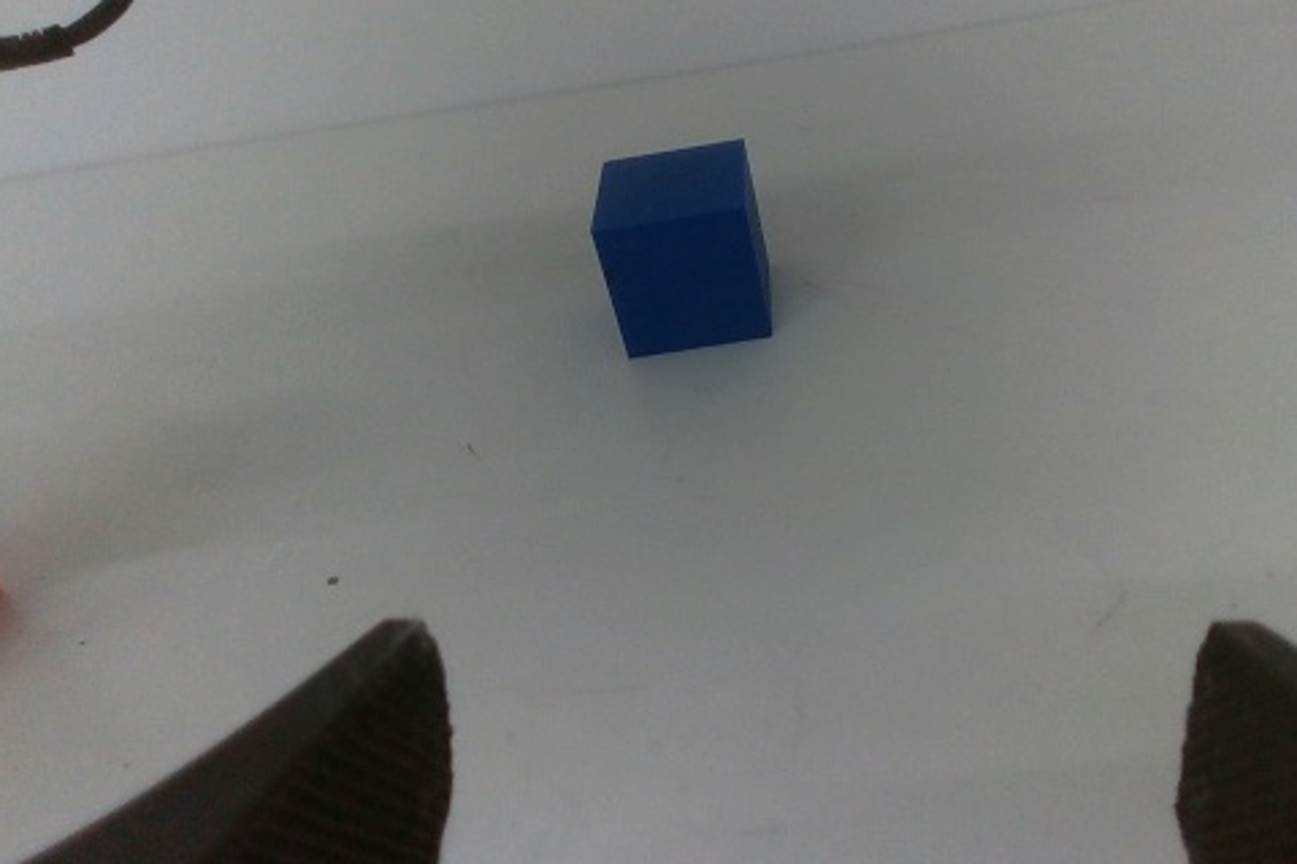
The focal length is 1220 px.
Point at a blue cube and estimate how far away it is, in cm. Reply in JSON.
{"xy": [680, 245], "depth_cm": 39.7}
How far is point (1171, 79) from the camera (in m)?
0.53
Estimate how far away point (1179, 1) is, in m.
0.60
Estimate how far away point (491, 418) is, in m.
0.41
